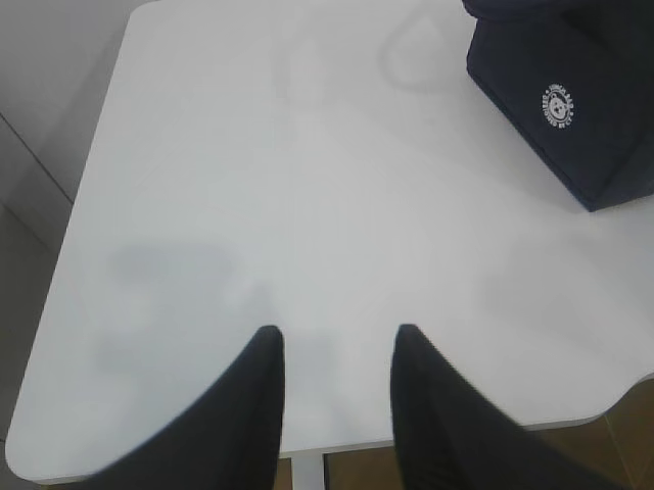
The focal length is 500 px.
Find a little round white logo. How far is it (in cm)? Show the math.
Pixel: (558, 106)
Edges: (557, 84), (557, 128)
Span in pixels = 128 - 84 = 44 px
Actual span ≈ 3.5 cm
Depth = focal length * actual span / span in pixels = 500 * 3.5 / 44 = 39.8 cm
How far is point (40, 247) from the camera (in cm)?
85.2
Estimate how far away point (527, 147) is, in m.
0.464
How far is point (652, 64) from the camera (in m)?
0.304
